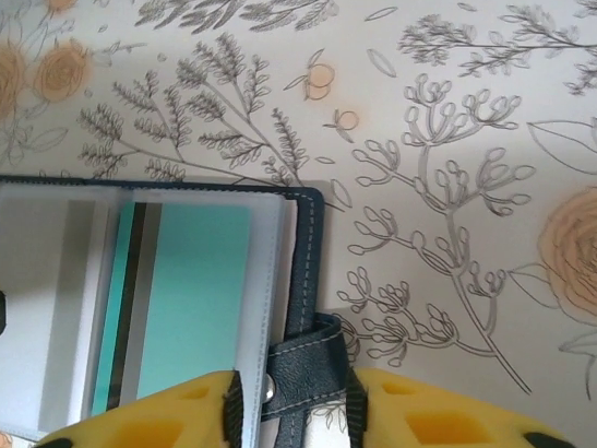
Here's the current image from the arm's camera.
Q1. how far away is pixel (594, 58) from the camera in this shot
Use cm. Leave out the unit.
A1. 13.0

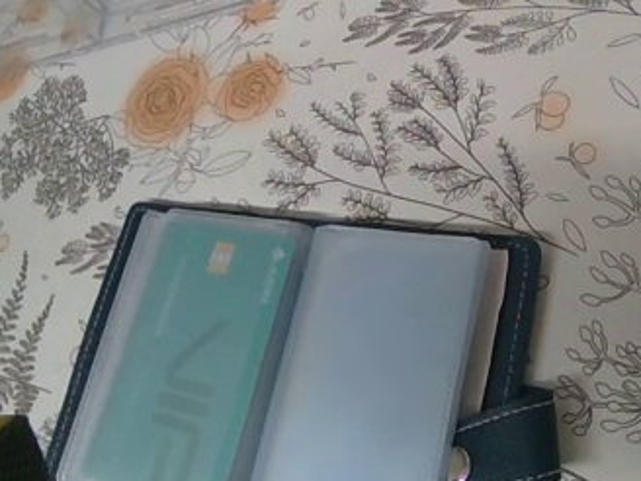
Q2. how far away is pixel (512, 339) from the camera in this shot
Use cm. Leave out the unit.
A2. 20.9

